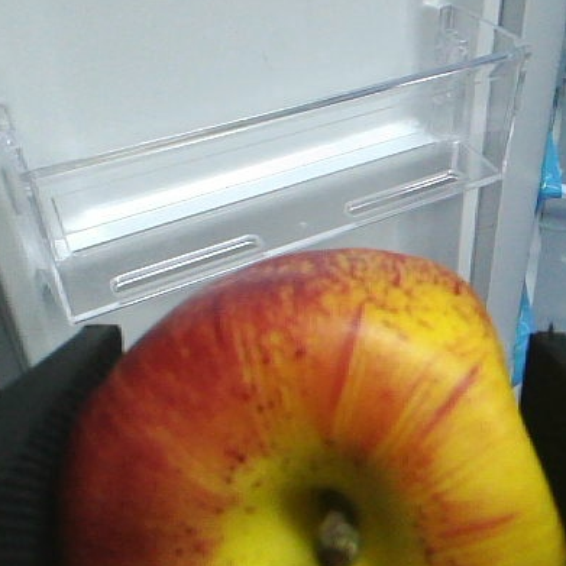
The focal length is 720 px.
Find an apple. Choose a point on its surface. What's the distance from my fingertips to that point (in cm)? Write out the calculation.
Where the fingertips would meet: pixel (332, 376), depth ≈ 12.0 cm
Apple: pixel (317, 434), depth ≈ 8.7 cm
Ahead = object depth − fingertip depth = 8.7 − 12.0 = -3.3 cm
Right of the fingertips ≈ -0.2 cm
Down from the fingertips ≈ -0.1 cm
Straight-line distance = √(ahead² + right² + down²) = √((-3.3)² + (-0.2)² + (-0.1)²) = 3.3 cm
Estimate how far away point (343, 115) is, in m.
0.447
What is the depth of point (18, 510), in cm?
8.2
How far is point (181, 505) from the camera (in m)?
0.084
